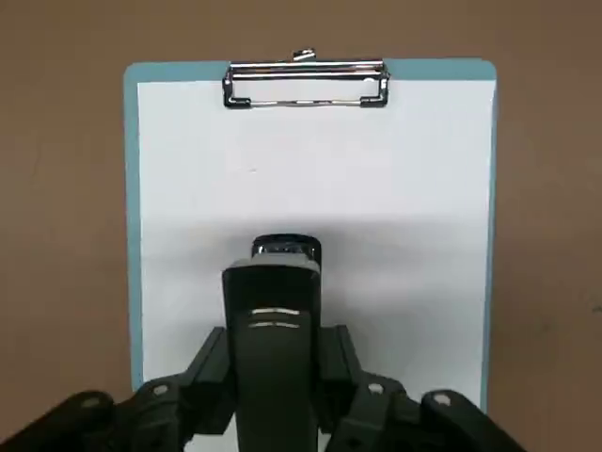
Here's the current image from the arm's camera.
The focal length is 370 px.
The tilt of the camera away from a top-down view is 4°.
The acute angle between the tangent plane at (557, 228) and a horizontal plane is 0°.
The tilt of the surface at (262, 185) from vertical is 90°.
